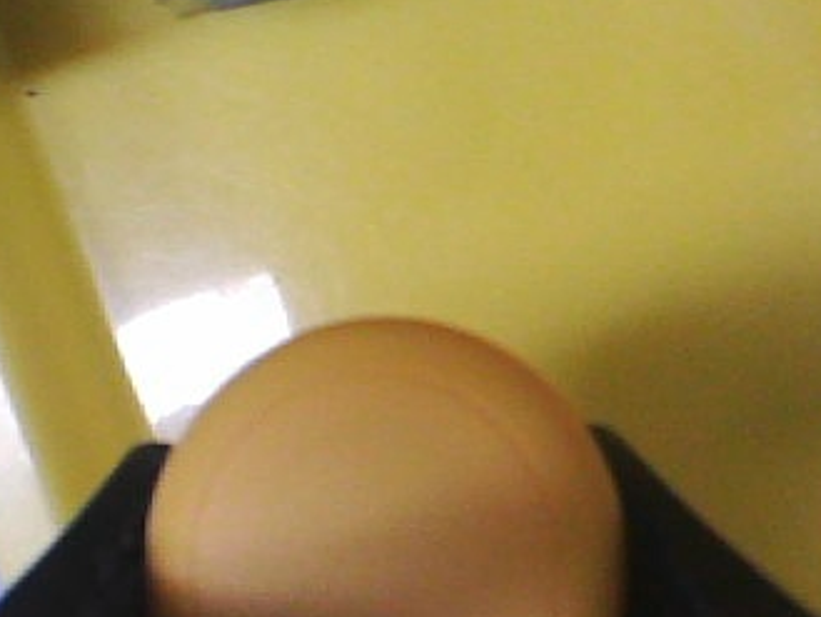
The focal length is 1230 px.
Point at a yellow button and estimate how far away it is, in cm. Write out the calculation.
Pixel: (388, 535)
Opposite edges: (150, 570), (622, 570)
Size in the image = 622 - 150 = 472 px
Actual size ~ 3.5 cm
Distance from the camera = focal length * actual size / size in the image = 1230 * 3.5 / 472 = 9.1 cm
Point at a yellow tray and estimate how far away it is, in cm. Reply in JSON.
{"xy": [764, 123], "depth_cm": 23.8}
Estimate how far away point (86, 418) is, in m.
0.218
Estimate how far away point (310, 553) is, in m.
0.087
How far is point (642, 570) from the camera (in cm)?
8.9
